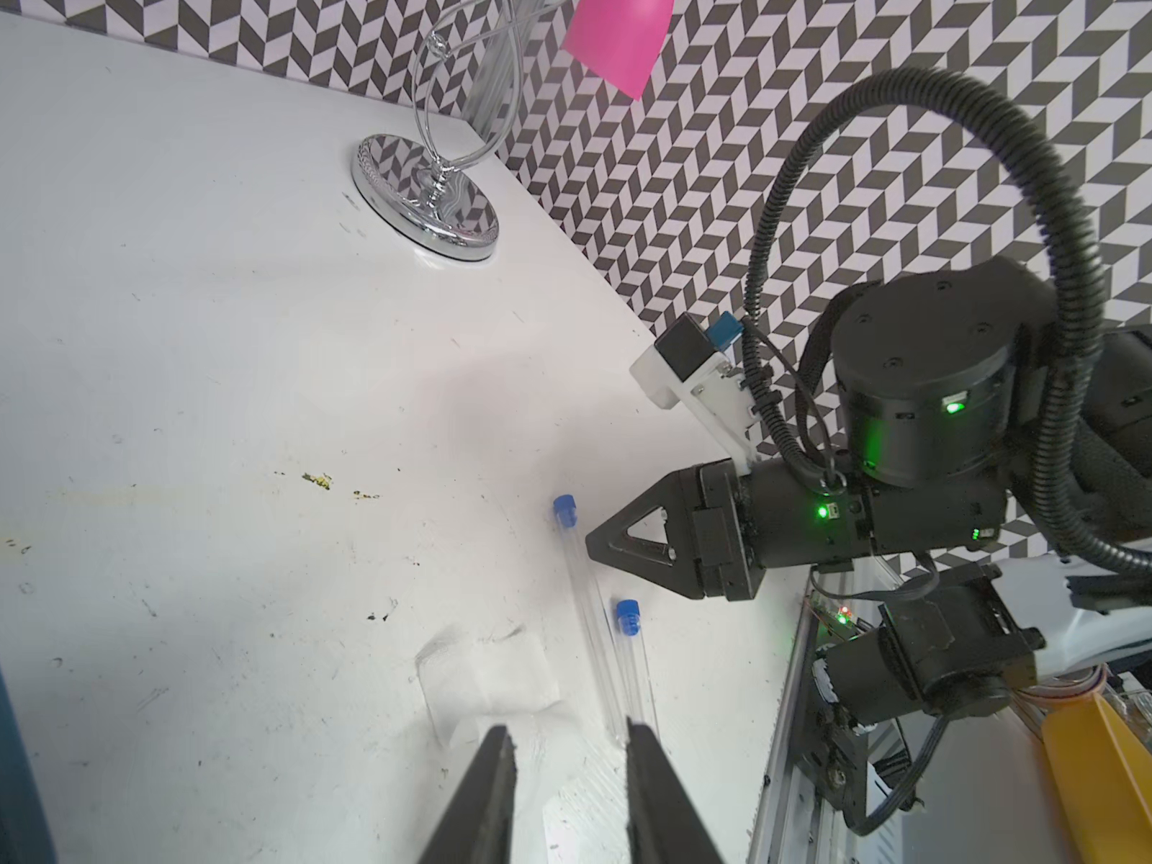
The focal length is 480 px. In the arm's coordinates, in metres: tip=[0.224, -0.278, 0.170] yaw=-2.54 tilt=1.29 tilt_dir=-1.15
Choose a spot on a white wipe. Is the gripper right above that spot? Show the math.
White wipe: at (489, 680)
Going straight down, the gripper lands at: (339, 848)
Offset right in the picture ≈ 0.059 m
Offset up in the picture ≈ 0.072 m
Picture right, in the arm's axes = (cos(yaw), sin(yaw)) = (cos(-2.54), sin(-2.54)) = (-0.824, -0.566)
Picture up, in the arm's axes = (-sin(yaw), cos(yaw)) = (0.566, -0.824)
Move = offset right * picture right + offset up * picture up = 0.059 * (-0.824, -0.566) + 0.072 * (0.566, -0.824) = (-0.008, -0.093) m
Target = tip + move = (0.224, -0.278) + (-0.008, -0.093) = (0.216, -0.371) m
Distance to move = sqrt((-0.008)^2 + (-0.093)^2) = 0.093 m
Lined up (within 0.02 m)? 0.093 >= 0.02, so no
